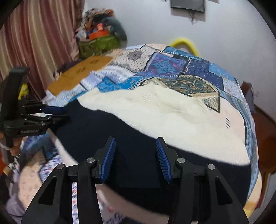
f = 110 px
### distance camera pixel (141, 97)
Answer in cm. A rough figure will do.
24 cm, roughly.

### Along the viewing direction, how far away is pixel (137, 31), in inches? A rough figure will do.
I'd say 47 in.

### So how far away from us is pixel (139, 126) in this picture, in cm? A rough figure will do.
That's 16 cm.

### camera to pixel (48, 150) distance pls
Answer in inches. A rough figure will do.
It's 6 in away.

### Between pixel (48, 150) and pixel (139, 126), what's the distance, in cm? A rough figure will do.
Estimated: 20 cm.

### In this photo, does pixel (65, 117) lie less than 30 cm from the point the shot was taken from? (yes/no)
Yes.

